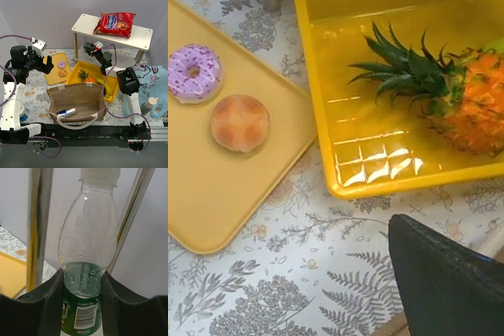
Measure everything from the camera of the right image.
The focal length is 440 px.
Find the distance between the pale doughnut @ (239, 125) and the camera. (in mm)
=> 463mm
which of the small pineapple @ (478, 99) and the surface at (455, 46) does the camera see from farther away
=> the surface at (455, 46)
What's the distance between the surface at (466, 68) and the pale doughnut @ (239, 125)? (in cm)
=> 23.2cm
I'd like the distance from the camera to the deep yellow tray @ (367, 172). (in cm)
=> 49.8cm
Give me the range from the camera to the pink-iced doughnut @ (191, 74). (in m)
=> 0.487m
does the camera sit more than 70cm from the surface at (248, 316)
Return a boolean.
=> false
